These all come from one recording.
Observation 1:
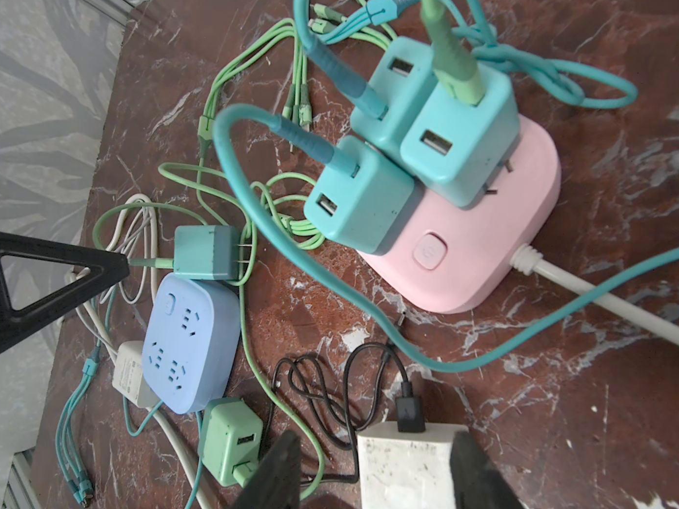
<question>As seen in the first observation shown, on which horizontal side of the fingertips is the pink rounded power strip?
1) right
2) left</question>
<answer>1) right</answer>
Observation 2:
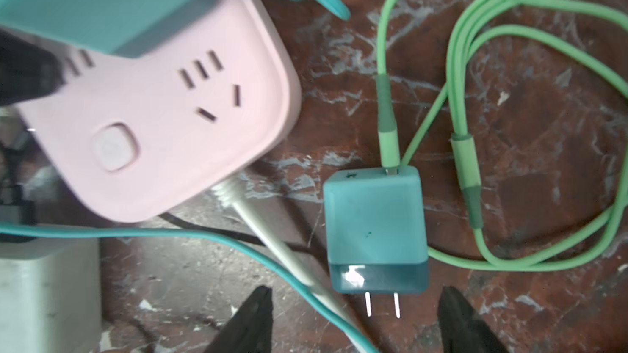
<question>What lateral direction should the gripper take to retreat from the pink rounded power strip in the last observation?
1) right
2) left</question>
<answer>1) right</answer>
